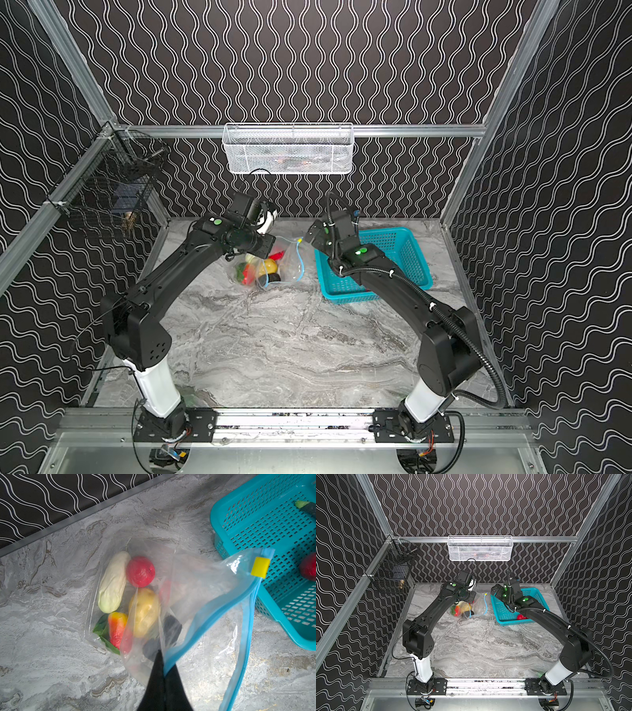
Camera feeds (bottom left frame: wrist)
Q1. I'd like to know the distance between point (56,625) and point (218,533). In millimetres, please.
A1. 389

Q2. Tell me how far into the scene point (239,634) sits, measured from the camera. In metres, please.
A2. 0.291

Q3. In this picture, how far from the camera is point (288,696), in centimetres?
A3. 27.1

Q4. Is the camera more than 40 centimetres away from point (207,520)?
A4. No.

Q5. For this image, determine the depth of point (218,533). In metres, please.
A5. 0.209

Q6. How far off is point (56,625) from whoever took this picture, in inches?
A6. 12.9

